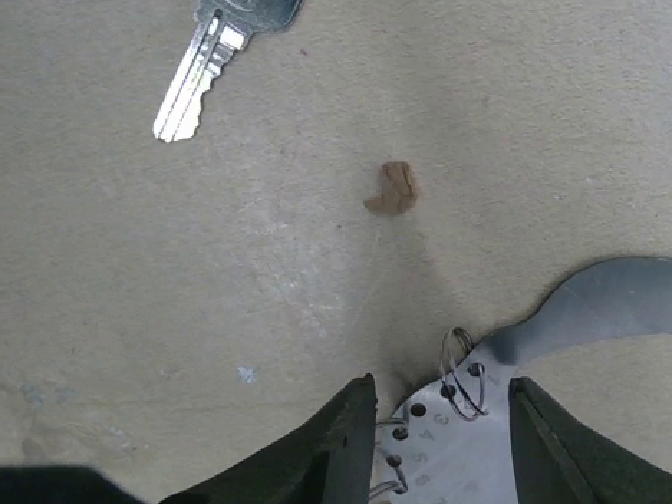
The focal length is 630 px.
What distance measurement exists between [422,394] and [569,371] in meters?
0.039

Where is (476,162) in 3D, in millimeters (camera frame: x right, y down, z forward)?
(32, -21, 141)

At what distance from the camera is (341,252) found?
6.06 inches

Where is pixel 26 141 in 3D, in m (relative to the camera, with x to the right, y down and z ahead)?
(-0.069, -0.025, 0.157)

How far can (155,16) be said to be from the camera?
142 mm

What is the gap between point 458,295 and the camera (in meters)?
0.153

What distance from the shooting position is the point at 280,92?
0.469 feet

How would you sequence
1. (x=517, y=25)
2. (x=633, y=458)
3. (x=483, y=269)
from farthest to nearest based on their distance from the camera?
1. (x=483, y=269)
2. (x=517, y=25)
3. (x=633, y=458)

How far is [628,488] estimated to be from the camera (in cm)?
6.9

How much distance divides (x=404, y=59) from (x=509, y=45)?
0.023 meters

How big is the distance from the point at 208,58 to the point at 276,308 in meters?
0.061

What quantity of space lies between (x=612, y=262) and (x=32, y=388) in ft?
0.509

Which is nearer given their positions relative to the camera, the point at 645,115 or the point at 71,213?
the point at 645,115

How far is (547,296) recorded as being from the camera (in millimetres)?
149

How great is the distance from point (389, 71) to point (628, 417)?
0.360 ft

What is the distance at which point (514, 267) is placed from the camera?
0.148 metres

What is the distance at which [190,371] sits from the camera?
6.79 inches

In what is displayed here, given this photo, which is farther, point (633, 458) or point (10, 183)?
point (10, 183)

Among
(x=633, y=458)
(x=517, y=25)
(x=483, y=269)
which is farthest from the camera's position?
(x=483, y=269)

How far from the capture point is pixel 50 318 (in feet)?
0.568

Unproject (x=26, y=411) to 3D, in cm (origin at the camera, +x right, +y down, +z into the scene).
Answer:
(-8.2, 4.3, 18.5)

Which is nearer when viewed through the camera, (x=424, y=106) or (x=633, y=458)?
(x=633, y=458)

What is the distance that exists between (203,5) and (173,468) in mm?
123
